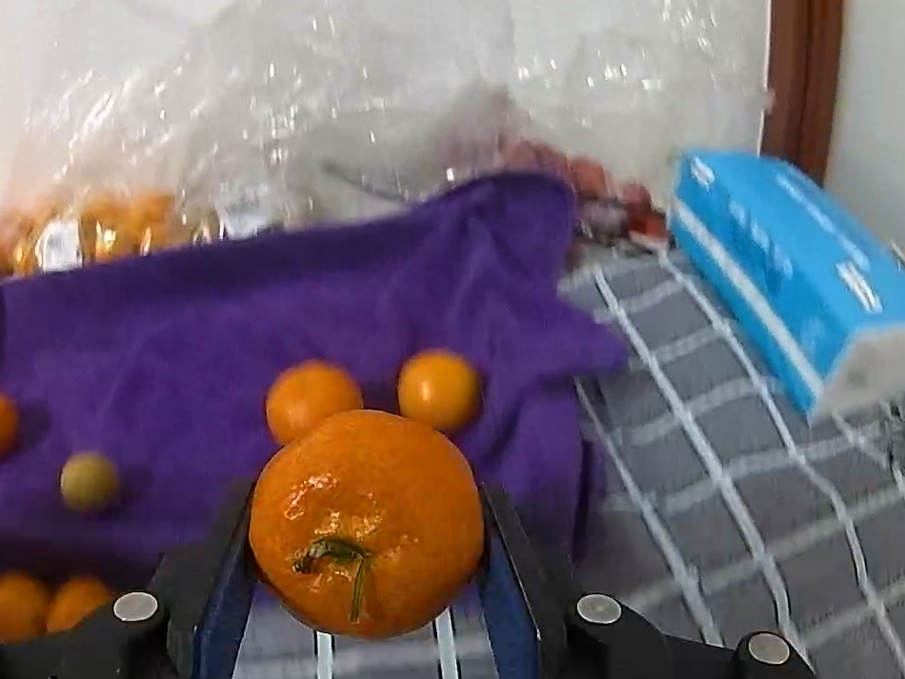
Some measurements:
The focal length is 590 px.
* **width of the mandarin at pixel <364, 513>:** 1.6 inches
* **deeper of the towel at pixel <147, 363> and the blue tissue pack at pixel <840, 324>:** The towel
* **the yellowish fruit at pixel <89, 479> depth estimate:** 8.8 inches
